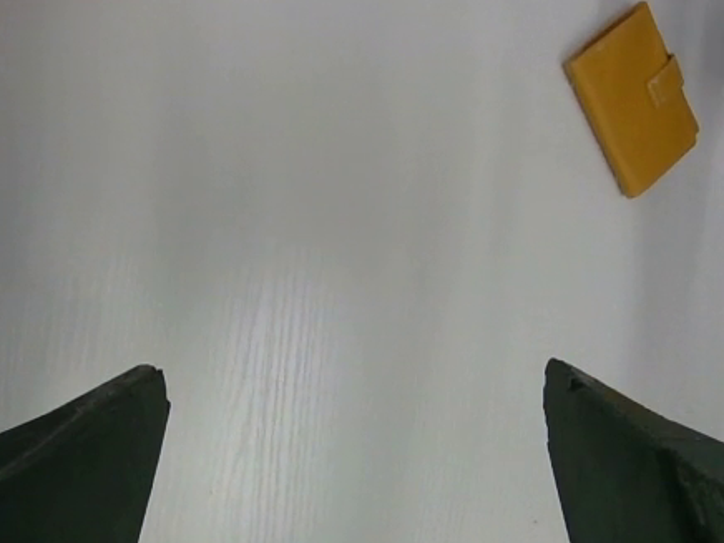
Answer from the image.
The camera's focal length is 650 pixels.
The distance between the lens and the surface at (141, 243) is 29.4 cm.
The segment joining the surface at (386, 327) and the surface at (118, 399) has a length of 25.0 cm.
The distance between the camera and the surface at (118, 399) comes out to 11.8 cm.
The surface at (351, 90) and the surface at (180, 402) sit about 18.2 cm from each other.
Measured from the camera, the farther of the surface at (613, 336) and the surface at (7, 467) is the surface at (613, 336).
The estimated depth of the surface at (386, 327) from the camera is 36.1 cm.
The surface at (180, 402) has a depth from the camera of 30.5 cm.
